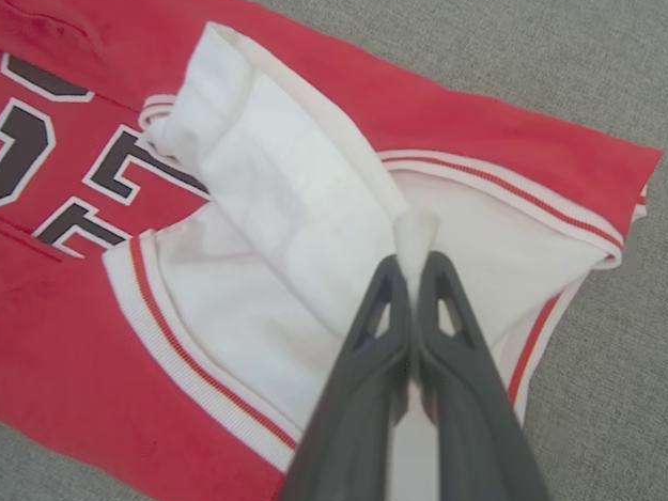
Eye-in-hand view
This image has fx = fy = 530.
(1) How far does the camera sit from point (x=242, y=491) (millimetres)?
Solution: The camera is 174mm from point (x=242, y=491).
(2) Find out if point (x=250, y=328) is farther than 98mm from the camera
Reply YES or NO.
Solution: YES
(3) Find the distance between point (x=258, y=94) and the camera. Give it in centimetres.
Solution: Approximately 14.7cm.
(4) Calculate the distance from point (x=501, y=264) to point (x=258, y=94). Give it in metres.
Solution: Close to 0.092m.
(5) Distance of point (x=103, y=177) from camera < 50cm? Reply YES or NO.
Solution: YES
